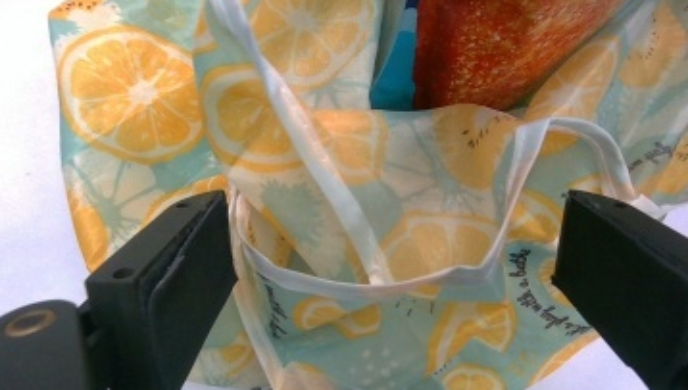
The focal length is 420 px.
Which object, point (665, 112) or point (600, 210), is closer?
point (600, 210)

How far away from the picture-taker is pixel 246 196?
9.9 centimetres

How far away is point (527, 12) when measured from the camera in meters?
0.107

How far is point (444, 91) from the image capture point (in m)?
0.137

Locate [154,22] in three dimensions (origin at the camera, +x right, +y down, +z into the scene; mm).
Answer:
(-72, -66, 157)

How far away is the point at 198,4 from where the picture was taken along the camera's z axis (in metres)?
0.168

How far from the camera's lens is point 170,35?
6.20 inches

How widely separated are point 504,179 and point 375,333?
57mm

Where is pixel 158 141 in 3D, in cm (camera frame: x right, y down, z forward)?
(-6.4, -1.9, 14.5)

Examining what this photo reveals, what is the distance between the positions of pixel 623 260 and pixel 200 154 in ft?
0.429

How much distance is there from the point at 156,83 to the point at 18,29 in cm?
9.7

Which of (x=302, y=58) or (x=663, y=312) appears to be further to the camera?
(x=302, y=58)

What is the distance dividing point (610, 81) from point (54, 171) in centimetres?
21.1

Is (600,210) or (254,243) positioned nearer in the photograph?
(600,210)

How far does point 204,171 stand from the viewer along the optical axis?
0.489ft

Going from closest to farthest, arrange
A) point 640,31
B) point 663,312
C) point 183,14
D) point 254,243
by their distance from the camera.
1. point 663,312
2. point 254,243
3. point 640,31
4. point 183,14

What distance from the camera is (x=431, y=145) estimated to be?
0.118m

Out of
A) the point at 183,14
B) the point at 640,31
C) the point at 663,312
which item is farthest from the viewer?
the point at 183,14

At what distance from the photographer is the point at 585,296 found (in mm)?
81

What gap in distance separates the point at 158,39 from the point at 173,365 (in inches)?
5.07

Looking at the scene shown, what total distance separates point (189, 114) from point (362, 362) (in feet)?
0.339

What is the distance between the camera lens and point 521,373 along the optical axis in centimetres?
14.9

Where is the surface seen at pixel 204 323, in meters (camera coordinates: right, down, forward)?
(-0.027, 0.025, 0.081)
